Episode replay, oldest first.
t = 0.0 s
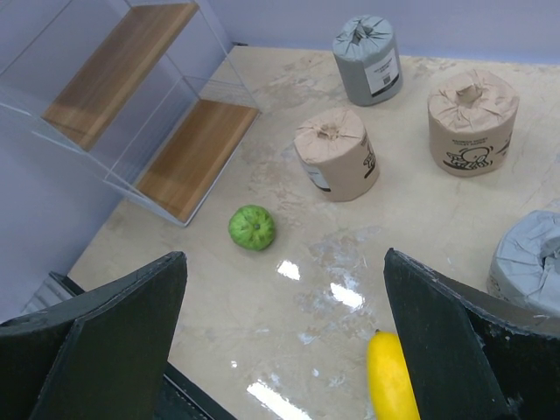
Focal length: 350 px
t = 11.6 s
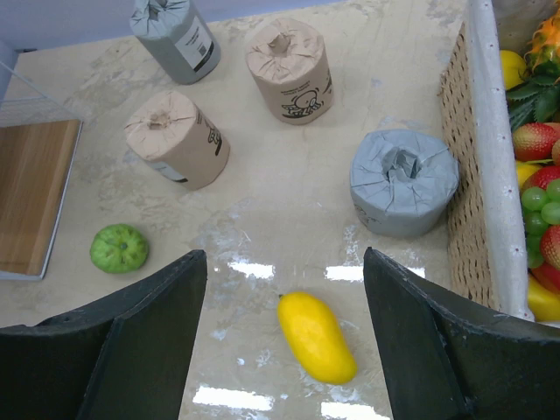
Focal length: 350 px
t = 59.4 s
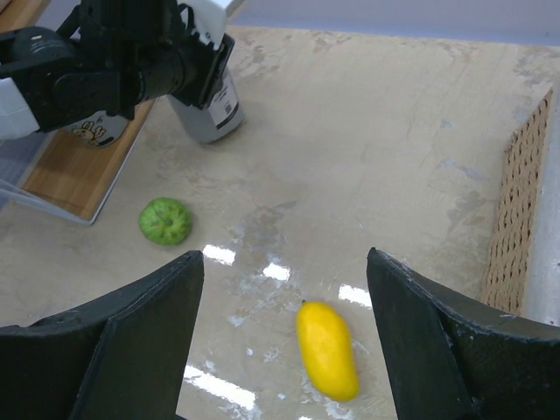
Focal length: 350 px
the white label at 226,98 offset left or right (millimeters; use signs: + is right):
-94
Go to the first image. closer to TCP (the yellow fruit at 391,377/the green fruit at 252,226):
yellow fruit
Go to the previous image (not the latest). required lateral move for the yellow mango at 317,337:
right
